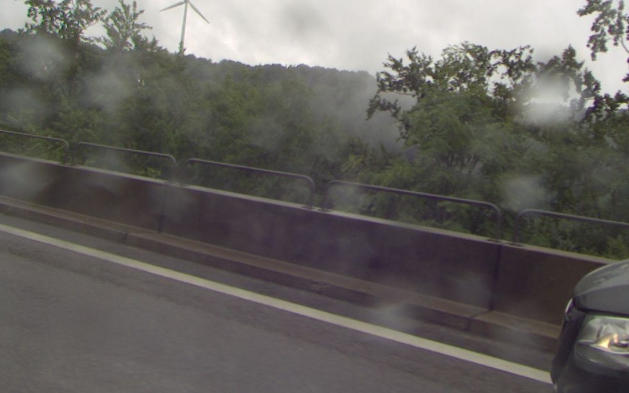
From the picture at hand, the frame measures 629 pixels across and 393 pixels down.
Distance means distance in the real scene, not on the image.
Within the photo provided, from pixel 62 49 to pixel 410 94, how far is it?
45.4 ft

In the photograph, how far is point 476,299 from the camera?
24.0 feet

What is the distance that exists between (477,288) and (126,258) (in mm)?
4228

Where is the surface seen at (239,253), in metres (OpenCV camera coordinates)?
(-0.99, 0.73, 9.02)

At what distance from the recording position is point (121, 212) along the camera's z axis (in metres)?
10.3

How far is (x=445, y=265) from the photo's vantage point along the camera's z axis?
24.8ft

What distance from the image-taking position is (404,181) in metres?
15.2

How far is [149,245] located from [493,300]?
15.0 ft

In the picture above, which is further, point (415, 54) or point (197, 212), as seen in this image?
point (415, 54)

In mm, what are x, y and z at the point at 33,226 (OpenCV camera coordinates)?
(-4122, 419, 10002)

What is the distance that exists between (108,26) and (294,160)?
10835mm

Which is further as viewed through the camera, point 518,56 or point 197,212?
point 518,56

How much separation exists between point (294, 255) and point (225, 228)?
3.84 feet

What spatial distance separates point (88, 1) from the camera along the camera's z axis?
25740 millimetres

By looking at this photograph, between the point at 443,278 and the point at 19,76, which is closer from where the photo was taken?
the point at 443,278

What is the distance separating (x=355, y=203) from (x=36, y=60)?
15153mm

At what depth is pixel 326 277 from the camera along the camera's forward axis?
8219 mm

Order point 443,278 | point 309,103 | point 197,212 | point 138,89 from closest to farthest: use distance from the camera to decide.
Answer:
point 443,278 → point 197,212 → point 309,103 → point 138,89

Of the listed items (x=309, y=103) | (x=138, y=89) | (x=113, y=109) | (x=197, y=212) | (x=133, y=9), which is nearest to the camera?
(x=197, y=212)

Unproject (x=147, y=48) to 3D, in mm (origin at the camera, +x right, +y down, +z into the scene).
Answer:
(-6457, -5523, 25896)

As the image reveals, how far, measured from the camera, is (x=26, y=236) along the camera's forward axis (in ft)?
29.8

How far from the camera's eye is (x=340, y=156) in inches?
686

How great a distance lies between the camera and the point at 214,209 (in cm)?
945
